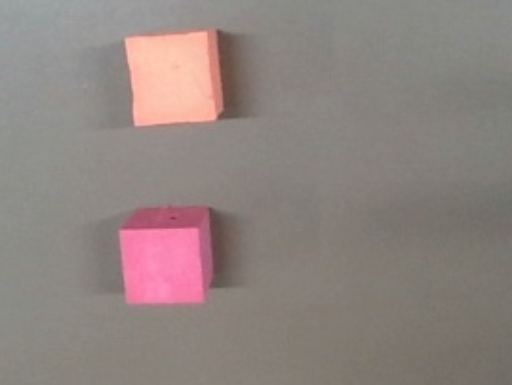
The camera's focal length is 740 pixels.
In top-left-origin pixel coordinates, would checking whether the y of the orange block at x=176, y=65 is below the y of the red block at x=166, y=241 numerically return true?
Yes.
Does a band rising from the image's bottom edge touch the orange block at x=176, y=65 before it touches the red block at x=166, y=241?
No.
